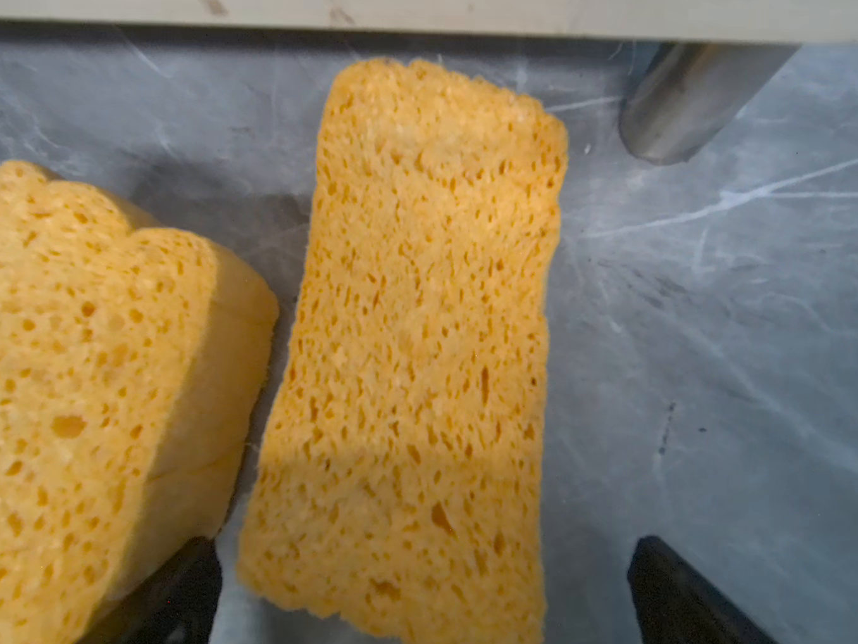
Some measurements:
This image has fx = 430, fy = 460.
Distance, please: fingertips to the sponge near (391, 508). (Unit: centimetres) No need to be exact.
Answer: About 2 cm.
